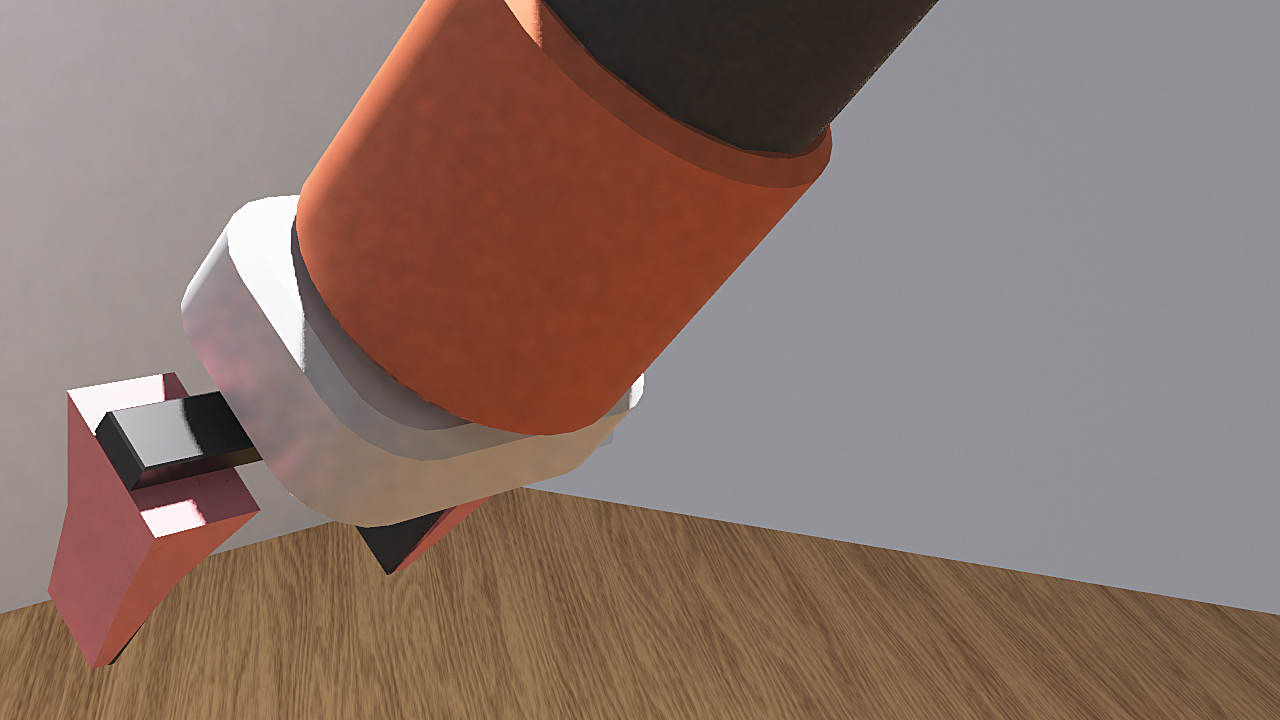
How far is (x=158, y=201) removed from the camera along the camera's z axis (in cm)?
296.7

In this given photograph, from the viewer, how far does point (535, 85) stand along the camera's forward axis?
0.781ft

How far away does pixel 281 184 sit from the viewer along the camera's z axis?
3226 mm

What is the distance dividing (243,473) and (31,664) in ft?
2.239

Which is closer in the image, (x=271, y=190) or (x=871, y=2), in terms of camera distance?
(x=871, y=2)

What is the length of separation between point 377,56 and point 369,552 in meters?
1.038

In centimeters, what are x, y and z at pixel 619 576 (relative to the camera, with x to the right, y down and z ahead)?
(-4.6, 48.4, 384.6)

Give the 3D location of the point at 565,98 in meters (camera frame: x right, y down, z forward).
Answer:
(-0.010, -0.036, 0.236)

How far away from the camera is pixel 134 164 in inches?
113.77

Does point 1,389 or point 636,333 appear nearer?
point 636,333

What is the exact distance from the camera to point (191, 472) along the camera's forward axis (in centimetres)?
27.4

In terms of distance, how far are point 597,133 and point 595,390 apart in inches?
2.06

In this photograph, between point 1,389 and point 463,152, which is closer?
point 463,152

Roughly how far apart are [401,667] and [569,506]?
1104 millimetres

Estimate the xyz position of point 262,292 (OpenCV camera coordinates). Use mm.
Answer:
(-59, -11, 271)

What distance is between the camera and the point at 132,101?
111.76 inches

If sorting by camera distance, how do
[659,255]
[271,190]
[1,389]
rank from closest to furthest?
[659,255] → [1,389] → [271,190]

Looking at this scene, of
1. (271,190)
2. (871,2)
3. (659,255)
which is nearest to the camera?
(871,2)

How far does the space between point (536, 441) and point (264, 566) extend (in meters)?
3.248

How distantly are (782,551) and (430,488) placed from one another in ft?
13.248

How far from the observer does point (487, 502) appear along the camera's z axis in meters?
4.091

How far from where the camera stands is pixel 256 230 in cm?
27.6

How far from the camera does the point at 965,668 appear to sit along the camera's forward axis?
3.827m
